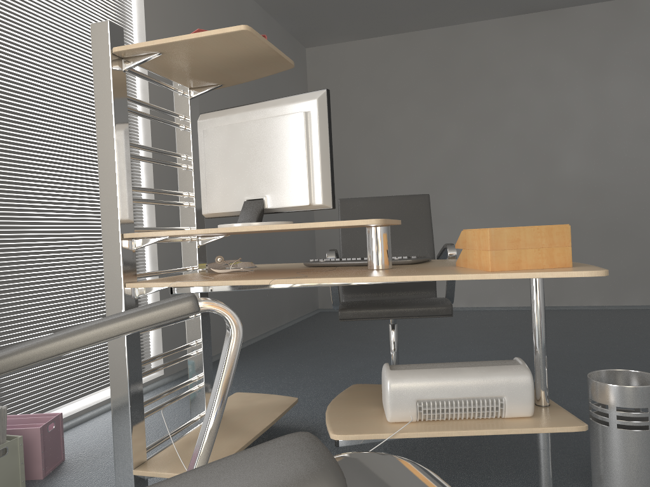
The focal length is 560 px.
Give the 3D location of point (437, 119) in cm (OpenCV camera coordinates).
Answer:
(119, -131, 596)

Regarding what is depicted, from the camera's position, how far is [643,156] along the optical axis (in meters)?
5.40

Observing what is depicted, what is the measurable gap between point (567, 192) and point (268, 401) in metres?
4.29

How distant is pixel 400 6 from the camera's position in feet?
17.4

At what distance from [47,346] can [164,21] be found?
3480 millimetres

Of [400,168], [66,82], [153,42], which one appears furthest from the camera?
[400,168]

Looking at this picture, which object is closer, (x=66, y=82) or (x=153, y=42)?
(x=153, y=42)

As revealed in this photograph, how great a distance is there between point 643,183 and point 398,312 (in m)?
4.17

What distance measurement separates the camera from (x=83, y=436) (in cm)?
254

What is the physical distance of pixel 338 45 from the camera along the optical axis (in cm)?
626

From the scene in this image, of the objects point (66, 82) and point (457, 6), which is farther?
point (457, 6)

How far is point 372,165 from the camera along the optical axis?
6.19 m

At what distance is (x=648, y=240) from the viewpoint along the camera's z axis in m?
5.41

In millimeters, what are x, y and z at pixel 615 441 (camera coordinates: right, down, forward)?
(859, 585, 1664)

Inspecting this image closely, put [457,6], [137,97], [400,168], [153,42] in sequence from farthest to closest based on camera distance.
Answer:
[400,168] > [457,6] > [137,97] > [153,42]

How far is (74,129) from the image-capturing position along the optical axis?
9.56 feet

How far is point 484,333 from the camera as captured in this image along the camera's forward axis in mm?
4563

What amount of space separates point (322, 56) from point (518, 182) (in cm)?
255

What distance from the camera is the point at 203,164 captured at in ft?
6.44

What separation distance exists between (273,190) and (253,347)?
2.84 m

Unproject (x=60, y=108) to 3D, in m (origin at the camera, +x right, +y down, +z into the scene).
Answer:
(-1.32, -0.68, 2.82)

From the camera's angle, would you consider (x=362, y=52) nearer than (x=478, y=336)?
No

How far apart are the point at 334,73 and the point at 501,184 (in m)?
2.20
